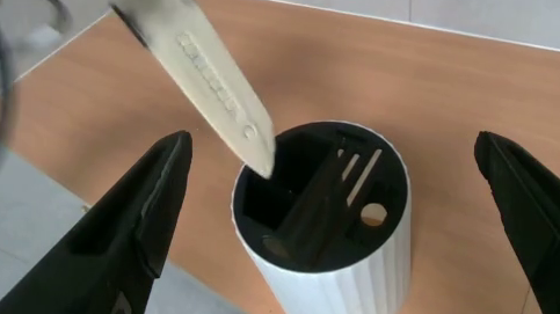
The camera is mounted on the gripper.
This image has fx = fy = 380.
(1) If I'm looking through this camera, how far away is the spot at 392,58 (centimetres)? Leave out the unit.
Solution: 69.5
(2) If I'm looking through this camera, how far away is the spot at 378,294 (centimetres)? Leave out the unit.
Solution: 34.5
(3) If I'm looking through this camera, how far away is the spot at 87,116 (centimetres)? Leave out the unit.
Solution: 85.0
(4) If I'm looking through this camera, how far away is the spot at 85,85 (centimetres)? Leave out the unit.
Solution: 94.2
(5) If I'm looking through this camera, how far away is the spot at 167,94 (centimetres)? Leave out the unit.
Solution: 81.8
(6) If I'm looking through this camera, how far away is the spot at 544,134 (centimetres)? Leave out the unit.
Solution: 50.6
